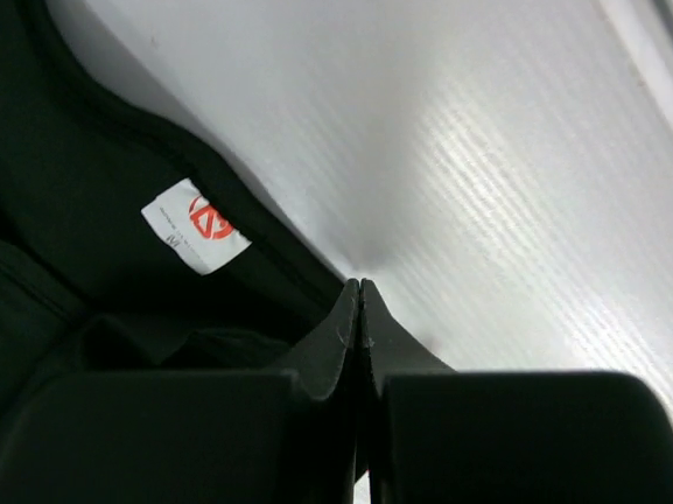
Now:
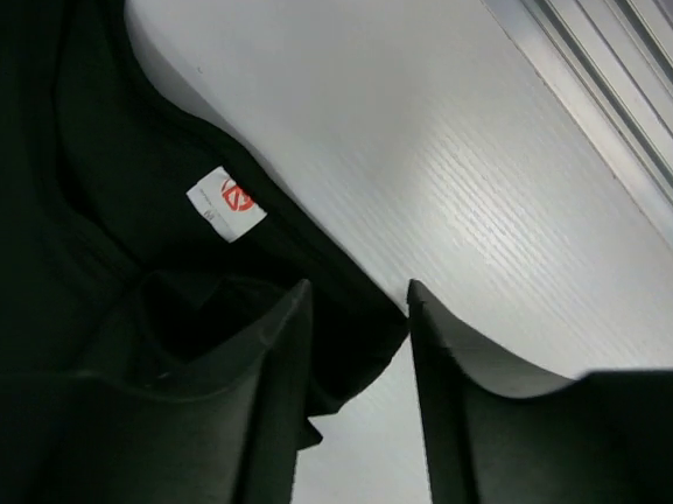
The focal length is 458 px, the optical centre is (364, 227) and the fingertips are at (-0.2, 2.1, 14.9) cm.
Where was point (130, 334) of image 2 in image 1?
[72, 385]
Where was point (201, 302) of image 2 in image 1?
[163, 357]
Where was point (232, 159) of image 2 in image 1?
[203, 170]
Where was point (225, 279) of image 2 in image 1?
[195, 332]
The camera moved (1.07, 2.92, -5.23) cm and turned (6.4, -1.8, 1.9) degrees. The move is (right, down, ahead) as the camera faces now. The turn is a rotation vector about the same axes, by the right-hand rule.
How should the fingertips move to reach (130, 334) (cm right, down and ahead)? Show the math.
Match in image 1: (72, 385)
Lens distortion: small
With the camera's turn undone = (72, 385) rotated by (-6.4, 1.8, -1.9) degrees = (85, 451)
Shift in y = 451 - 334 = 117 px
Pixels from centre = 451 - 227 = 224 px
Depth = (focal length · move down - pixels from centre · move ahead) / shift = (458 · 2.92 - 224 · (-5.23)) / 117 = (1337.36 - (-1171.52)) / 117 = 2508.88 / 117 = 21.4 cm
Right of the camera = (x - centre x) · depth / focal length = (130 - 364) · 21.4 / 458 = -10.9 cm
Down from the camera = (y - centre y) · depth / focal length = (334 - 227) · 21.4 / 458 = 5.0 cm
Offset = (right, down, depth) - fingertips = (-10.9, 5.0, 21.4) - (-0.2, 2.1, 14.9) = (-10.7, 2.9, 6.5) cm
Between the fingers? no
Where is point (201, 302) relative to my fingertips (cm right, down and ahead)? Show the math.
Match in image 1: (163, 357)
Lens distortion: small
With the camera's turn undone = (163, 357) rotated by (-6.4, 1.8, -1.9) degrees = (178, 419)
Shift in y = 419 - 302 = 117 px
Pixels from centre = 419 - 227 = 192 px
Depth = (focal length · move down - pixels from centre · move ahead) / shift = (458 · 2.92 - 192 · (-5.23)) / 117 = (1337.36 - (-1004.16)) / 117 = 2341.52 / 117 = 20.0 cm
Right of the camera = (x - centre x) · depth / focal length = (201 - 364) · 20.0 / 458 = -7.1 cm
Down from the camera = (y - centre y) · depth / focal length = (302 - 227) · 20.0 / 458 = 3.3 cm
Offset = (right, down, depth) - fingertips = (-7.1, 3.3, 20.0) - (-0.2, 2.1, 14.9) = (-6.9, 1.2, 5.1) cm
Between the fingers? no
